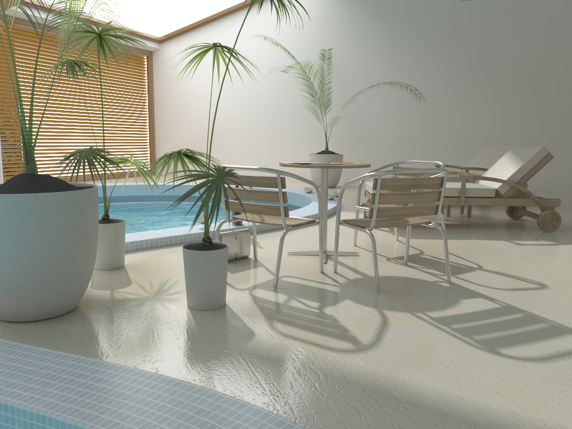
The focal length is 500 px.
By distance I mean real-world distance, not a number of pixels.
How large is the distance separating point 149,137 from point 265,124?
124 inches

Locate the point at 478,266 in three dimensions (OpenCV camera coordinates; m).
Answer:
(1.40, 0.38, 3.60)

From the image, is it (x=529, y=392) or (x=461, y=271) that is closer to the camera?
(x=529, y=392)

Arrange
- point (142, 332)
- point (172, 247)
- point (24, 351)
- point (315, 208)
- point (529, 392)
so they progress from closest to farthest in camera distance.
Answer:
point (529, 392), point (24, 351), point (142, 332), point (172, 247), point (315, 208)

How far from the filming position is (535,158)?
196 inches

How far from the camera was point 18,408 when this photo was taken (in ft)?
4.99

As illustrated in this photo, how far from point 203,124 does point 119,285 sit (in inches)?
357

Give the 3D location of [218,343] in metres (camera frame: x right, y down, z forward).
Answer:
(-0.30, 0.57, 2.20)

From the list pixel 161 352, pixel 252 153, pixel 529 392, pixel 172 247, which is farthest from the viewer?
pixel 252 153

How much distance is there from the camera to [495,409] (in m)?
1.67

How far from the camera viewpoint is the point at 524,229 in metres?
5.16

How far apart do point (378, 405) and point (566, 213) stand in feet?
18.9

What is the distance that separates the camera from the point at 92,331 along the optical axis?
2.32 metres

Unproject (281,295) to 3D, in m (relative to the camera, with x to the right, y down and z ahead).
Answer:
(-0.03, 0.47, 2.88)

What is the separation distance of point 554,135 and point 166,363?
878 cm

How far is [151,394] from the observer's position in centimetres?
159

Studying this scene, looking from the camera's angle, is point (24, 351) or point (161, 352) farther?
point (161, 352)

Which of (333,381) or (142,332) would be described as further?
(142,332)

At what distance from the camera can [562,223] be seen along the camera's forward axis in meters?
5.54

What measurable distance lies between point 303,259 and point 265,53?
8067 mm

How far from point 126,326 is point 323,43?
9004 mm

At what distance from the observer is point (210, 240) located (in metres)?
2.66

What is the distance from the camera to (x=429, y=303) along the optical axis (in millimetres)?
2759
